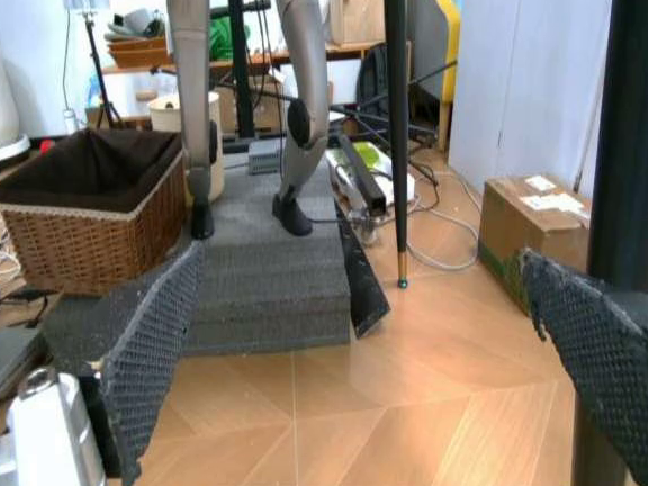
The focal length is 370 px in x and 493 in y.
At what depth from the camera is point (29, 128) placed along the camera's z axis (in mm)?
2393

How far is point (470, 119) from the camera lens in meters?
1.647

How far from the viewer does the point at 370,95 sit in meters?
2.266

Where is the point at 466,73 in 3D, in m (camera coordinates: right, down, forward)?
(0.646, -0.579, 1.652)

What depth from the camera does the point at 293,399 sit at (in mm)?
833

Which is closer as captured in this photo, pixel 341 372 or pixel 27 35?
pixel 341 372

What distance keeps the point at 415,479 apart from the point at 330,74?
6.257ft

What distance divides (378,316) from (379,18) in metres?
1.655

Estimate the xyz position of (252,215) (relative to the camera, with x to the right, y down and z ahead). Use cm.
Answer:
(-25.1, -7.4, 126.9)

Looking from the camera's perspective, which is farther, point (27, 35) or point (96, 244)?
point (27, 35)

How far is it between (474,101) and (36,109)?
105.60 inches

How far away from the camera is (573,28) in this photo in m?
1.046

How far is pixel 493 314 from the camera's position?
3.345ft

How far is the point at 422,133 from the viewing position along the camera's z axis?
2043 mm

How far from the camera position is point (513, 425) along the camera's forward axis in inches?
29.76

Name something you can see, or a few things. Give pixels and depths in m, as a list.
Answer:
- cardboard box (540,221): 0.953 m
- grey foam platform (269,269): 1.020 m

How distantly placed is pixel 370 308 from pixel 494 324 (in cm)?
34.5

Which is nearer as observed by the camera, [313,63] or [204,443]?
[204,443]
